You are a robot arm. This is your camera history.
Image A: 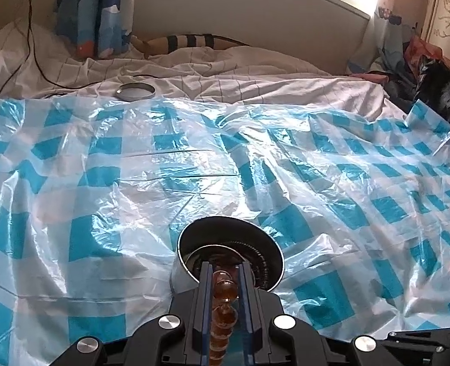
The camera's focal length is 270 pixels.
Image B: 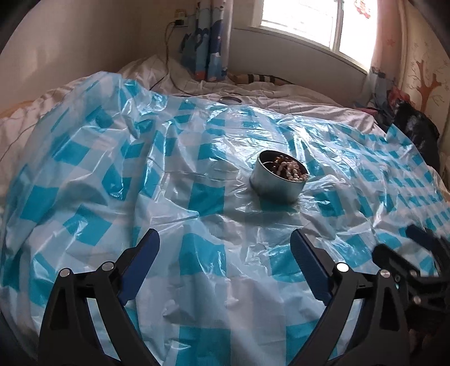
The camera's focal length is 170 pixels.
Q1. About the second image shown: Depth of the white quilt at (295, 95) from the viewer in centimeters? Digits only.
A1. 85.6

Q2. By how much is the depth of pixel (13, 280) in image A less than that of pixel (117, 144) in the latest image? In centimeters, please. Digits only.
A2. 11.4

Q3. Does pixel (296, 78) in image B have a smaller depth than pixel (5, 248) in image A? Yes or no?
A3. no

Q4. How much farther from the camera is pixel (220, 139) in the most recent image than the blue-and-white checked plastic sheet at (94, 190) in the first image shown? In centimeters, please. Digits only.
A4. 9.2

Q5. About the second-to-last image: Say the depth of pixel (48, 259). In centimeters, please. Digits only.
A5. 20.2

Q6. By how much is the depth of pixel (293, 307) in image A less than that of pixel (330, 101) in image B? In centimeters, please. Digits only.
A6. 66.0

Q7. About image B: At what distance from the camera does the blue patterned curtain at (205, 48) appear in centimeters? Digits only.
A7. 68.5

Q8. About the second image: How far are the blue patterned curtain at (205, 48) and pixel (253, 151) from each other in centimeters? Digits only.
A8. 70.7

